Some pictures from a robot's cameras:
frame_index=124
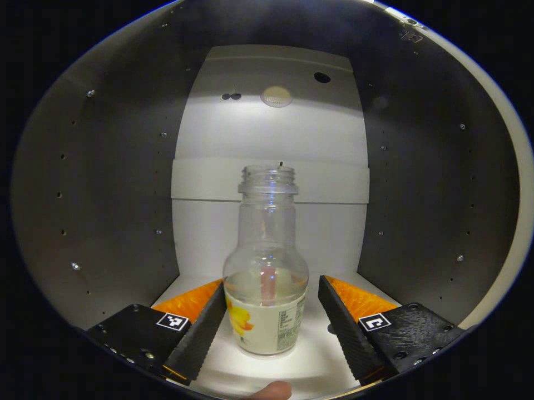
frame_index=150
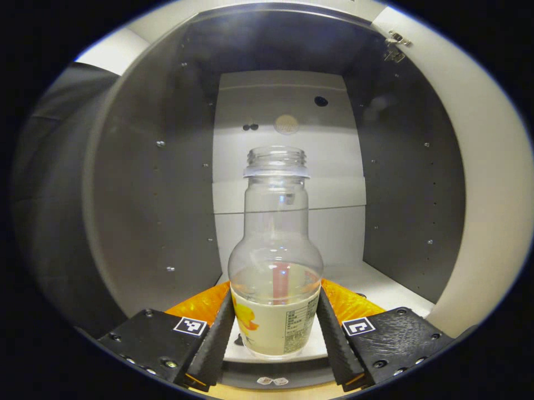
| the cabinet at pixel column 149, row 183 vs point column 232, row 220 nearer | the cabinet at pixel column 149, row 183 |
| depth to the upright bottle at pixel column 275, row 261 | 9 centimetres |
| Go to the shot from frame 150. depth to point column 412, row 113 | 16 centimetres |
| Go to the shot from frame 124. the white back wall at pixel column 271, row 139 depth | 27 centimetres |
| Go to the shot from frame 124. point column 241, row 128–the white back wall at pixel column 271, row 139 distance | 5 centimetres |
